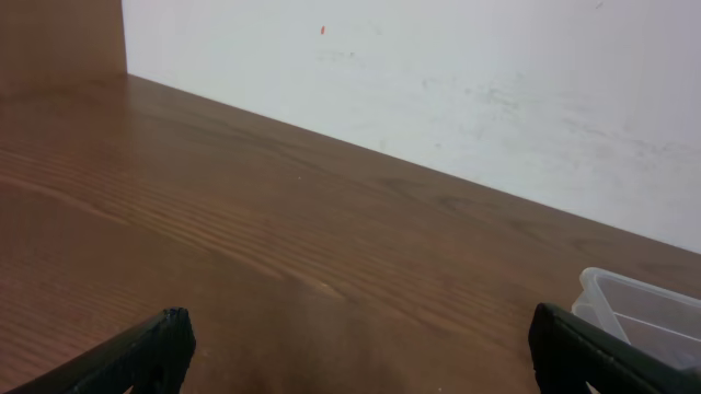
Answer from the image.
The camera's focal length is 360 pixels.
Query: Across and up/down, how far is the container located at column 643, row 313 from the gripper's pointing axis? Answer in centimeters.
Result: 23.5 cm to the right and 13.7 cm down
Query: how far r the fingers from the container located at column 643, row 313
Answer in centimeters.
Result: 30.7 cm
